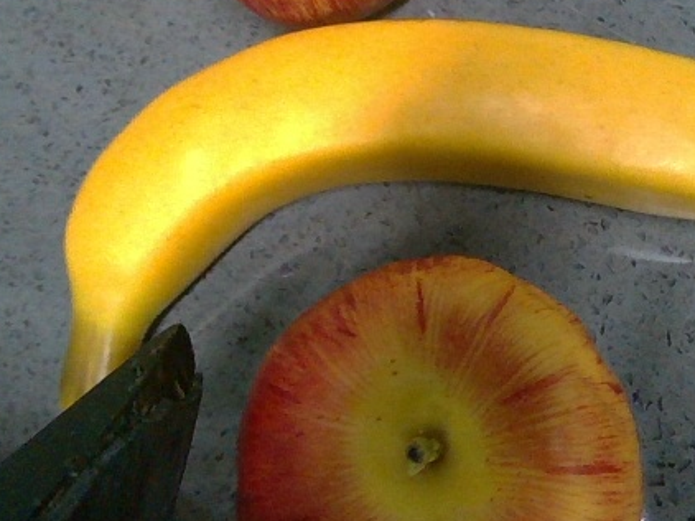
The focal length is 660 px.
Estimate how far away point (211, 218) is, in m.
0.157
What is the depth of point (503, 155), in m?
0.147
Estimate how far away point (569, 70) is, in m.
0.144
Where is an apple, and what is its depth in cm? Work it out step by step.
Position in the image: (438, 432)
Endpoints: (244, 418), (631, 418)
Size in pixels = 631 - 244 = 387 px
Physical size ≈ 6.0 cm
Depth = focal length · physical size / size in pixels = 660 · 6.0 / 387 = 10.2 cm
